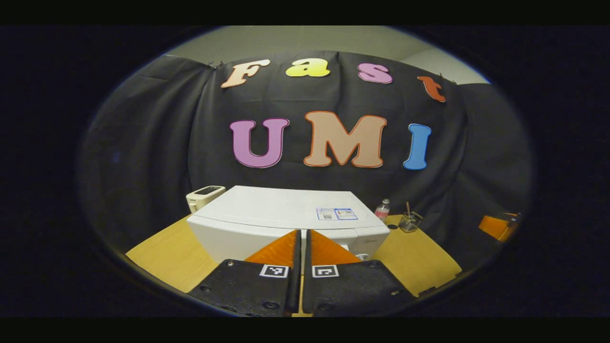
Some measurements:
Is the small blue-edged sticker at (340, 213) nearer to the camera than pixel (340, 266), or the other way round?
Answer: Pixel (340, 266).
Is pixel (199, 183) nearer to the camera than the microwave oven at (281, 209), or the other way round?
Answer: The microwave oven at (281, 209).
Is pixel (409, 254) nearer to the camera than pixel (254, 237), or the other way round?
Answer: Pixel (254, 237).
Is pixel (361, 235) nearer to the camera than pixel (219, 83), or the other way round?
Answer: Pixel (361, 235).
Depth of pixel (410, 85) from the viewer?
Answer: 52.2 cm.
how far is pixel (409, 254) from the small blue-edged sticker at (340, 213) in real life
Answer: 43.1 cm.
